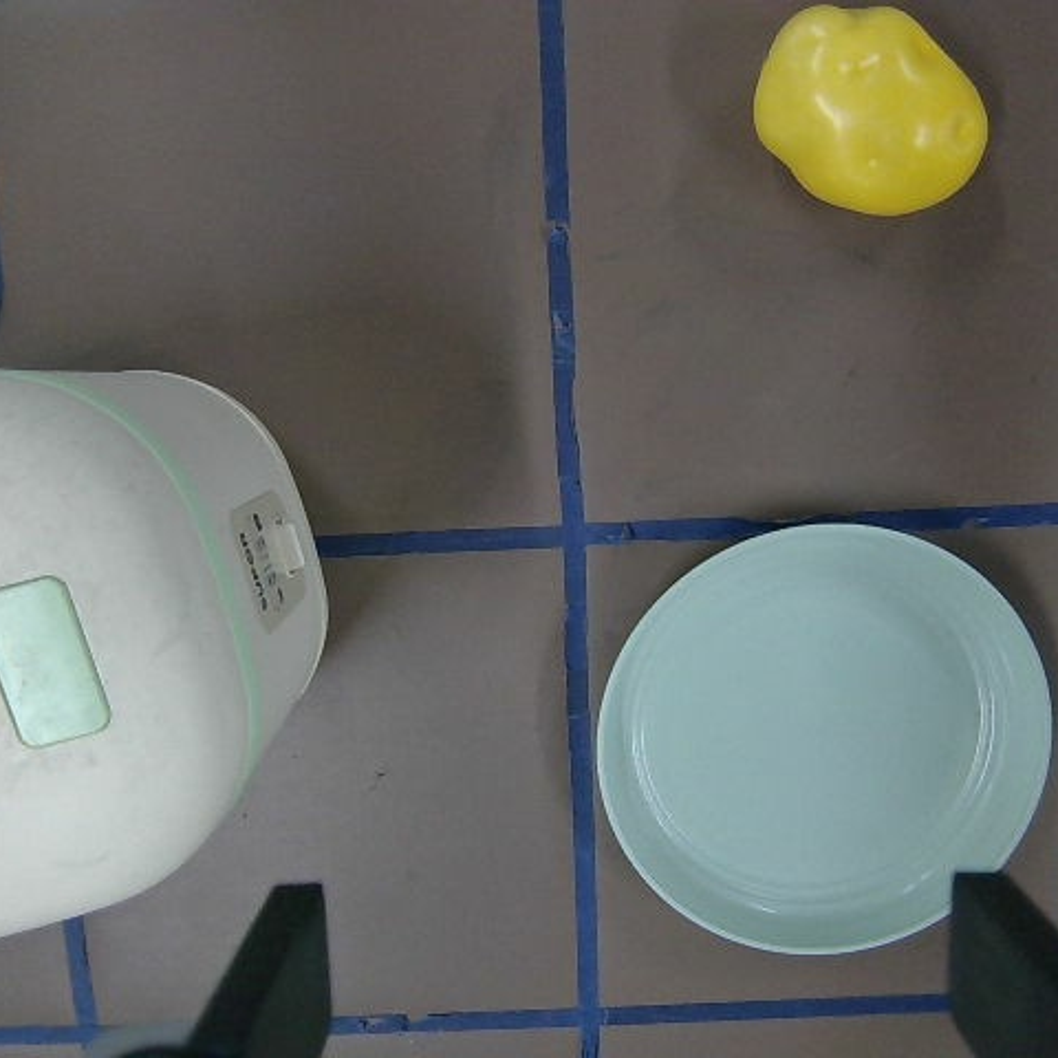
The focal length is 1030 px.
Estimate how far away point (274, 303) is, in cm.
44.4
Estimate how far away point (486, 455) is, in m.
0.46
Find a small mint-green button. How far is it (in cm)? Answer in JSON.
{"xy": [29, 622], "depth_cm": 27.4}
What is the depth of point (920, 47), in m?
0.38
